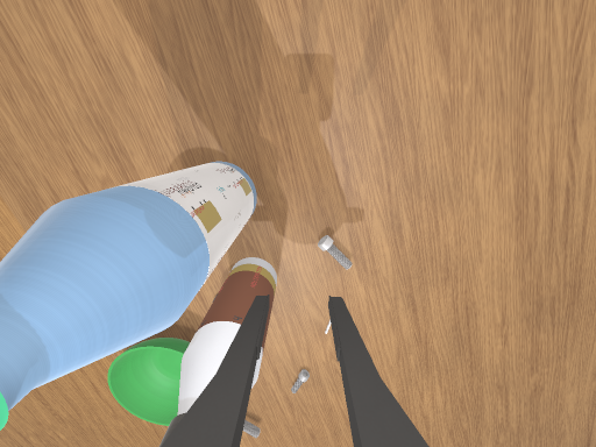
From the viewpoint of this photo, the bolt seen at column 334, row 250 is 25.0 cm away.
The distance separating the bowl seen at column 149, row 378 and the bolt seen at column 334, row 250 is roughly 29.6 cm.
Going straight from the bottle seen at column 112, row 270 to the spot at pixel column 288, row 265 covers 19.9 cm.
